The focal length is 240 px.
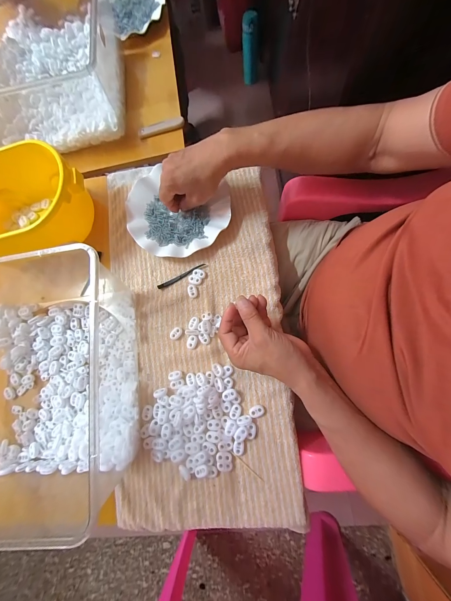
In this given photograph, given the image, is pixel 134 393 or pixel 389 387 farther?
pixel 134 393

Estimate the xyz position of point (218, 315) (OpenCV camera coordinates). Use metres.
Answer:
(-0.012, 0.024, 0.387)

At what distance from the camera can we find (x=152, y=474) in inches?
14.11

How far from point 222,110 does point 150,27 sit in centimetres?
68.5

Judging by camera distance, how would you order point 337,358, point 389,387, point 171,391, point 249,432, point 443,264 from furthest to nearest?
1. point 171,391
2. point 249,432
3. point 337,358
4. point 389,387
5. point 443,264

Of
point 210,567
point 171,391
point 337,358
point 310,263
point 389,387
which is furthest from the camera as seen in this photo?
point 210,567

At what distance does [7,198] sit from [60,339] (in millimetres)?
304

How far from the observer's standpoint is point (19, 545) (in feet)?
0.72

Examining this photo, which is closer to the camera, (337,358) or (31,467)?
(337,358)

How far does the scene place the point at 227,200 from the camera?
406 millimetres

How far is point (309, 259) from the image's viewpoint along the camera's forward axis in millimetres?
437

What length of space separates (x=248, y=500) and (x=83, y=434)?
0.26 m

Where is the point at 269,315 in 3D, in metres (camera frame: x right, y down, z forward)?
(0.070, 0.024, 0.376)

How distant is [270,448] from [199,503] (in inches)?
5.04

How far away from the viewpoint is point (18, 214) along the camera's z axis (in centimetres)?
46.2

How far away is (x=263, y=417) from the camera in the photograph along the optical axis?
348mm

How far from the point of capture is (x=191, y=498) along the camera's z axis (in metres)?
0.34

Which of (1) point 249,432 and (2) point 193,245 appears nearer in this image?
(1) point 249,432

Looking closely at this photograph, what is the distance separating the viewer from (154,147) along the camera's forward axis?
1.605ft

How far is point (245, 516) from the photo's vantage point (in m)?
0.33

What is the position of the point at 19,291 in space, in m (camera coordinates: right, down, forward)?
(-0.369, -0.016, 0.423)

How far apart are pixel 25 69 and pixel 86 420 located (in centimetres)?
71.3

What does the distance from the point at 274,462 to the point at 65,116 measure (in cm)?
75.4
